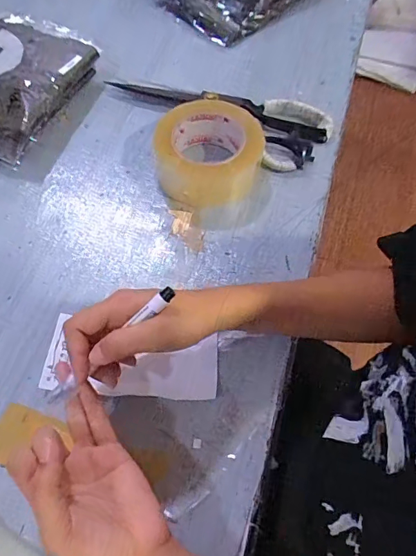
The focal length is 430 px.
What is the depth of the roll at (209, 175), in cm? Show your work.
Edges: (153, 148), (264, 148)
Real size ≈ 12.8 cm
Apparent size = 264 − 153 = 111 px
Depth = focal length × real size ÷ apparent size = 430 × 12.8 ÷ 111 = 49.6 cm
